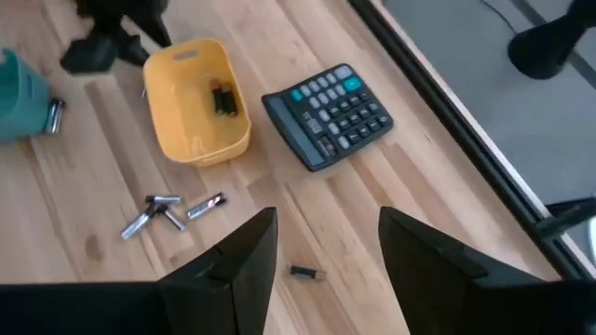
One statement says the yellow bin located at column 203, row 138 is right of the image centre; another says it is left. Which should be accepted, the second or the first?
The second.

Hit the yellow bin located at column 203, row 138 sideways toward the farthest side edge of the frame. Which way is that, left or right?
Right.

